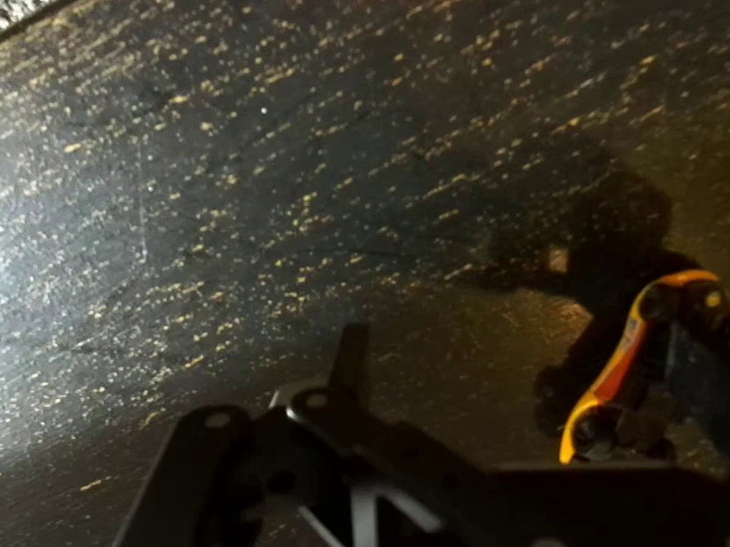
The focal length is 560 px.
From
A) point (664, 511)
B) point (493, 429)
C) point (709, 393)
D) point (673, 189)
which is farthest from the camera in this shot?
point (493, 429)

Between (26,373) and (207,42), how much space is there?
0.378ft

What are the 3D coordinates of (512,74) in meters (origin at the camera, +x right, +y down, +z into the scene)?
(0.040, -0.054, 0.147)

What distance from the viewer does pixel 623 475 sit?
90 millimetres

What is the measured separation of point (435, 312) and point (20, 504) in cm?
15.5

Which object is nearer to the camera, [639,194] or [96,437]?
[639,194]

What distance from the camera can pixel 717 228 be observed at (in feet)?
0.521

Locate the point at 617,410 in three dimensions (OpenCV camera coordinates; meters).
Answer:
(0.075, 0.041, 0.159)

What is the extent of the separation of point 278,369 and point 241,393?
15 millimetres

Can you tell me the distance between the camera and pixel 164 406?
0.604 ft

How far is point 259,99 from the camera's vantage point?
0.152 metres

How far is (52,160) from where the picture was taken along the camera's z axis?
0.159 m

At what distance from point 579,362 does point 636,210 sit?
52 millimetres

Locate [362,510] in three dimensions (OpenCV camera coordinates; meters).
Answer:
(0.000, 0.041, 0.097)

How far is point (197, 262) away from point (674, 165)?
0.141 meters

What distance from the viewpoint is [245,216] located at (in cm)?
16.2

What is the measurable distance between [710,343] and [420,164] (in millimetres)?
89

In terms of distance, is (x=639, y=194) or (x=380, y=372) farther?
(x=380, y=372)

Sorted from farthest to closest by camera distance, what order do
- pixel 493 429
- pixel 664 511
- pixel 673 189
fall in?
pixel 493 429, pixel 673 189, pixel 664 511

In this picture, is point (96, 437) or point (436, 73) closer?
point (436, 73)

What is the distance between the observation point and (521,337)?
17.3 cm

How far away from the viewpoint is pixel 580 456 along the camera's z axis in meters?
0.162

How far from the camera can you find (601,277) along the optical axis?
16.5 centimetres
